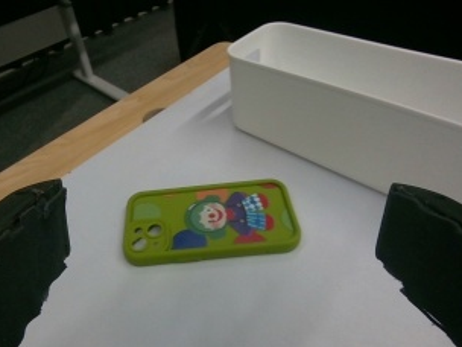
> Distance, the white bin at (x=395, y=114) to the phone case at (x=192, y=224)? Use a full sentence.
Measured in 3D, the distance from the white bin at (x=395, y=114) to the phone case at (x=192, y=224) is 0.183 m.
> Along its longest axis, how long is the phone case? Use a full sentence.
The longest side of the phone case is approximately 0.149 m.
